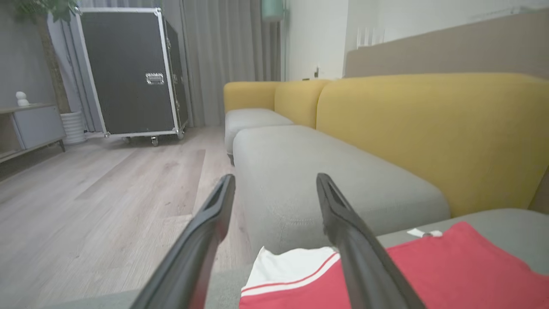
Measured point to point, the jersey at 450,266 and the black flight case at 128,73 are 2.54 m apart.
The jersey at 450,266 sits 0.30 m from the camera.
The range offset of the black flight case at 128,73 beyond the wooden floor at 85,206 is 0.82 m.
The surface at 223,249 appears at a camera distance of 0.84 m.
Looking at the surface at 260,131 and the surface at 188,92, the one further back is the surface at 188,92.
